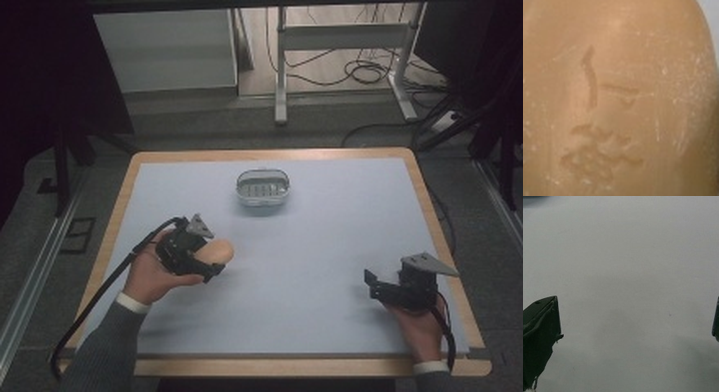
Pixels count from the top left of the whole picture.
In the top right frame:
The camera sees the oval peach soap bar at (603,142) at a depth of 77 millimetres.
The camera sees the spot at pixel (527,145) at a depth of 78 millimetres.
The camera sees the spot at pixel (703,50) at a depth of 92 millimetres.
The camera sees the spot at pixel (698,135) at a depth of 85 millimetres.
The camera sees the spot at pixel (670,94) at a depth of 83 millimetres.
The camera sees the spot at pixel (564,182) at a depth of 75 millimetres.
